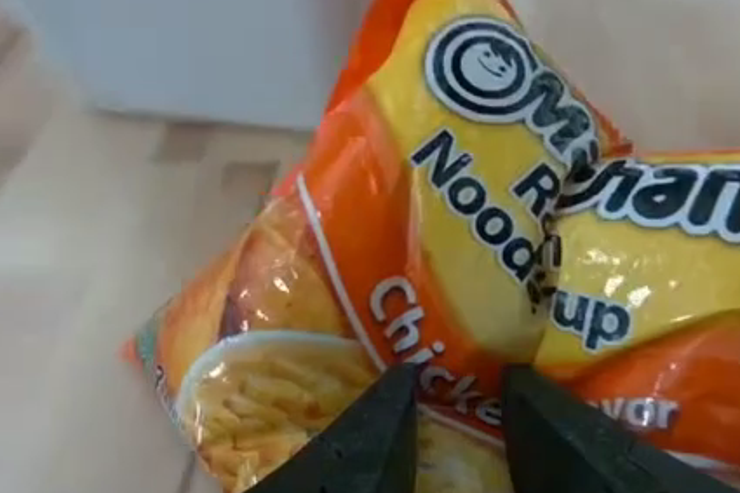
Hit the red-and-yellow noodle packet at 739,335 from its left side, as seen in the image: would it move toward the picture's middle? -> no
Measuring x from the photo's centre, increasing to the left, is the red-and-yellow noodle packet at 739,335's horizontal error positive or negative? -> negative
